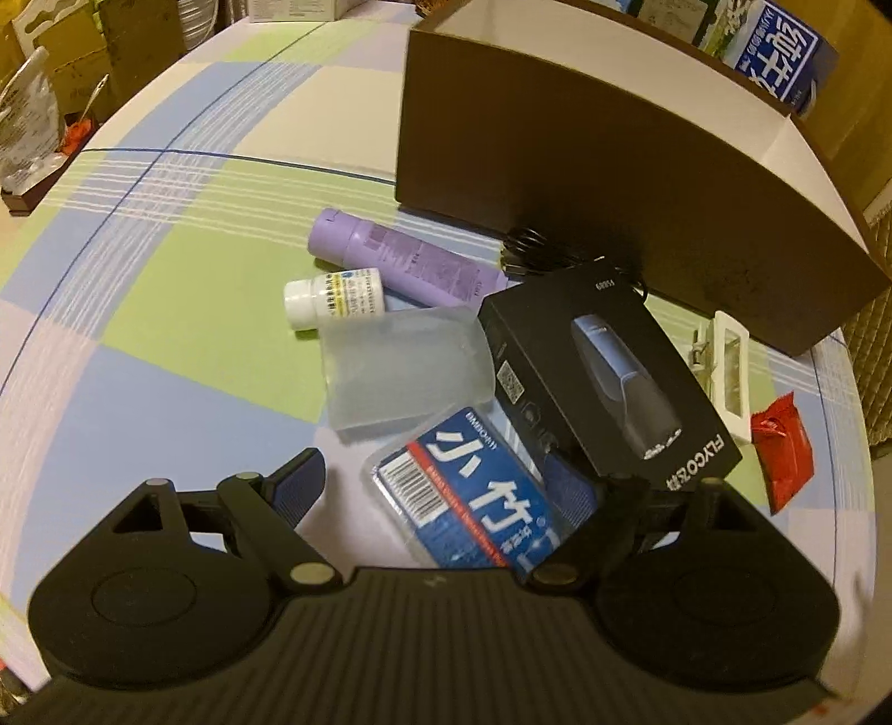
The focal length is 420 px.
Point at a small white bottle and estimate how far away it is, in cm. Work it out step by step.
Pixel: (348, 293)
Endpoints: (285, 308), (382, 287)
Apparent span = √((382 - 285)² + (308 - 287)²) = 99 px
True span ≈ 4.4 cm
Depth = focal length · true span / apparent span = 420 · 4.4 / 99 = 18.7 cm
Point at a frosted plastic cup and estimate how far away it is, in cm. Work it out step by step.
Pixel: (410, 363)
Endpoints: (325, 376), (490, 356)
Apparent span = √((490 - 325)² + (376 - 356)²) = 166 px
True span ≈ 6.8 cm
Depth = focal length · true span / apparent span = 420 · 6.8 / 166 = 17.2 cm
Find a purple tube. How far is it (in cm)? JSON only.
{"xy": [432, 275], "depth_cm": 19.5}
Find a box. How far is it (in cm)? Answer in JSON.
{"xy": [592, 383], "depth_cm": 15.3}
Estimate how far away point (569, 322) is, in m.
0.166
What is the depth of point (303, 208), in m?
0.226
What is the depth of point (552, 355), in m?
0.157
